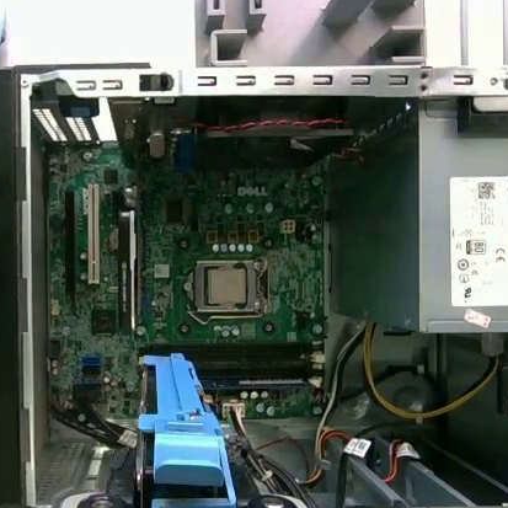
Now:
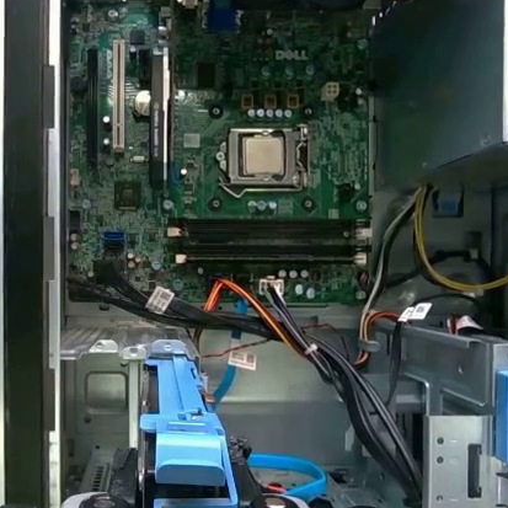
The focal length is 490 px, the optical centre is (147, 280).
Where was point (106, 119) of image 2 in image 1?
[83, 253]
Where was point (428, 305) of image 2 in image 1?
[368, 443]
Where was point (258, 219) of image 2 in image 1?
[223, 343]
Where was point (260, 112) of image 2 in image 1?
[223, 247]
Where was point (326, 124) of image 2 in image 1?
[284, 255]
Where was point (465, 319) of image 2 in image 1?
[405, 446]
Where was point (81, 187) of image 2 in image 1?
[61, 316]
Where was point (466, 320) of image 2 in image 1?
[406, 448]
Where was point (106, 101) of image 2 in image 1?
[82, 236]
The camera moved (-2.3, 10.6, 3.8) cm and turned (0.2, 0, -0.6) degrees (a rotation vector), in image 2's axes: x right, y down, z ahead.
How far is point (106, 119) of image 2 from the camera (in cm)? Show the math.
In image 1: (83, 253)
Lens distortion: small
Corrected for the turn = (83, 253) rotated by (-0.2, 0, 0.6) degrees = (83, 254)
Shift in y = 254 - 119 = 135 px
Pixels from centre = 254 - 280 = -26 px
Depth = (focal length * move down - pixels from centre * move ahead) / shift = (490 * 10.6 - (-26) * 3.8) / 135 = (5194 - (-98.8)) / 135 = 5292.8 / 135 = 39.2 cm
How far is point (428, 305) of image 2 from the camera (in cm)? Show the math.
In image 1: (368, 443)
Lens distortion: small
Corrected for the turn = (368, 443) rotated by (-0.2, 0, 0.6) degrees = (367, 447)
Shift in y = 447 - 305 = 142 px
Pixels from centre = 447 - 280 = 167 px
Depth = (focal length * move down - pixels from centre * move ahead) / shift = (490 * 10.6 - 167 * 3.8) / 142 = (5194 - 634.6) / 142 = 4559.4 / 142 = 32.1 cm
